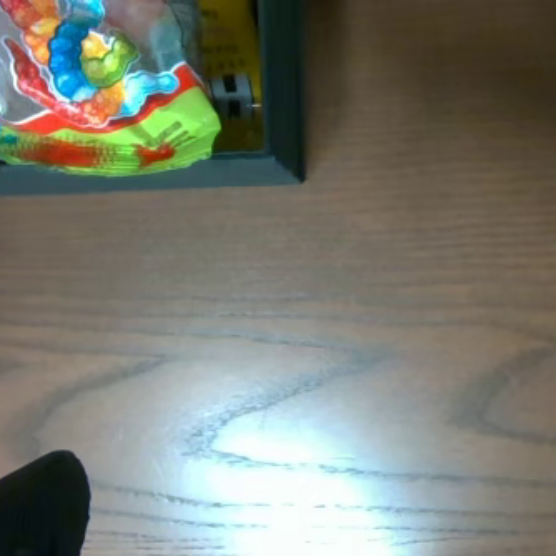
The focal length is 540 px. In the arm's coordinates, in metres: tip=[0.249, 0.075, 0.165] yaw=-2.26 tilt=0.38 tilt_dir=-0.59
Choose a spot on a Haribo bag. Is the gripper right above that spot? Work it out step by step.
Haribo bag: at (69, 92)
Going straight down, the gripper lands at: (362, 350)
Error right in the picture ≈ -0.086 m
Error up in the picture ≈ 0.093 m
Picture right, in the arm's axes = (cos(yaw), sin(yaw)) = (cos(-2.26), sin(-2.26)) = (-0.636, -0.772)
Picture up, in the arm's axes = (-sin(yaw), cos(yaw)) = (0.772, -0.636)
Move = error right × picture right + error up × picture up = -0.086 × (-0.636, -0.772) + 0.093 × (0.772, -0.636) = (0.126, 0.007) m
Goal = tip + move = (0.249, 0.075) + (0.126, 0.007) = (0.375, 0.082) m
Length of the move = √(0.126² + 0.007²) = 0.126 m
Lined up (within 0.02 m)? 0.126 ≥ 0.02, so no
